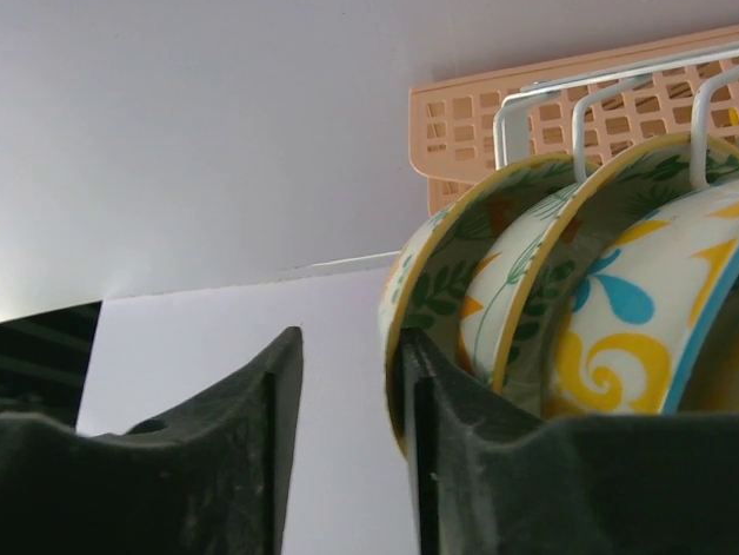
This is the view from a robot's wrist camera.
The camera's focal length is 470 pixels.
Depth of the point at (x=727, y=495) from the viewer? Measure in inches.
1.2
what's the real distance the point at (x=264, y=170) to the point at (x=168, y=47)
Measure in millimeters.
157
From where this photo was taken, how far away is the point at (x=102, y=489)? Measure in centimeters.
4.3
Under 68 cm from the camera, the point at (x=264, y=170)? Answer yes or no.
Yes
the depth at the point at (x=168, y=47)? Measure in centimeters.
35.4
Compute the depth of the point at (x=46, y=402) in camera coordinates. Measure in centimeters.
200.9
